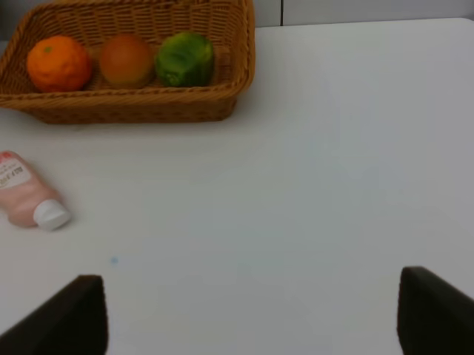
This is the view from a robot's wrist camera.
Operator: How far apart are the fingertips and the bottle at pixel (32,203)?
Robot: ~36.5 cm
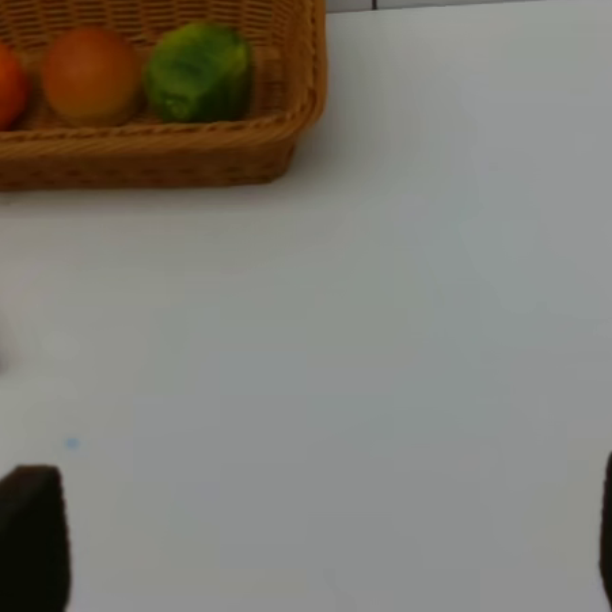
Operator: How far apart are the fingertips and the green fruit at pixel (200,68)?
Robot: ~41.3 cm
